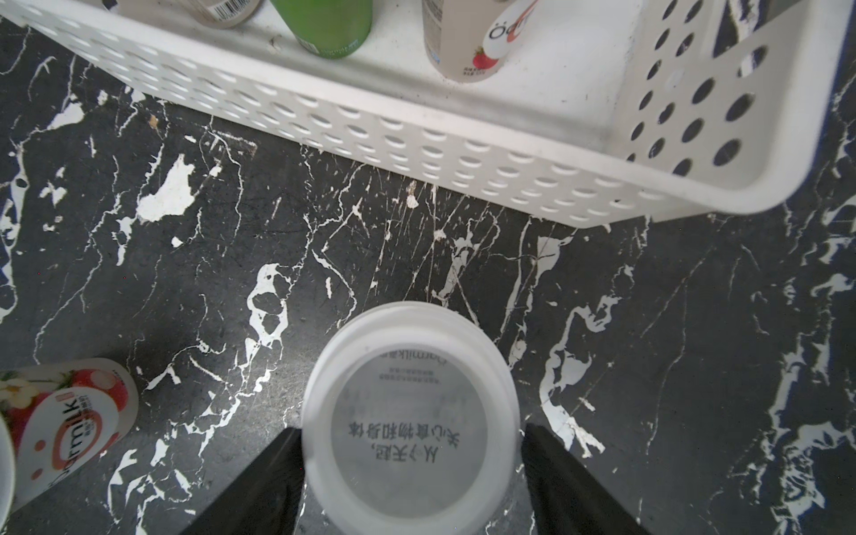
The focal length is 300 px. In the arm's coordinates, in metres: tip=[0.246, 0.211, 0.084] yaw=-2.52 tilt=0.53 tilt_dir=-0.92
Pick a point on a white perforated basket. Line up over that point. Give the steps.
White perforated basket: pixel (527, 140)
Spot straight below the gripper: (418, 377)
Gap right in the image ≈ 0.031 m
Gap up in the image ≈ 0.085 m
Image right, in the arm's axes = (cos(yaw), sin(yaw)) = (cos(-2.52), sin(-2.52)) = (-0.813, -0.582)
Image up, in the arm's axes = (-sin(yaw), cos(yaw)) = (0.582, -0.813)
Move = gap right × image right + gap up × image up = 0.031 × (-0.813, -0.582) + 0.085 × (0.582, -0.813) = (0.024, -0.087) m
Target = tip + move = (0.246, 0.211) + (0.024, -0.087) = (0.270, 0.124) m
Length of the move = √(0.024² + (-0.087)²) = 0.090 m
Lined up before the move (within 0.02 m)? 0.090 ≥ 0.02, so no
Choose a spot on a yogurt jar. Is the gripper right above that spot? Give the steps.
Yogurt jar: pixel (69, 405)
Spot straight below the gripper: (418, 377)
Gap right in the image ≈ -0.158 m
Gap up in the image ≈ -0.006 m
Image right, in the arm's axes = (cos(yaw), sin(yaw)) = (cos(-2.52), sin(-2.52)) = (-0.813, -0.582)
Image up, in the arm's axes = (-sin(yaw), cos(yaw)) = (0.582, -0.813)
Move = gap right × image right + gap up × image up = -0.158 × (-0.813, -0.582) + (-0.006) × (0.582, -0.813) = (0.125, 0.097) m
Target = tip + move = (0.246, 0.211) + (0.125, 0.097) = (0.371, 0.308) m
Length of the move = √(0.125² + 0.097²) = 0.158 m
Lined up (within 0.02 m)? 0.158 ≥ 0.02, so no
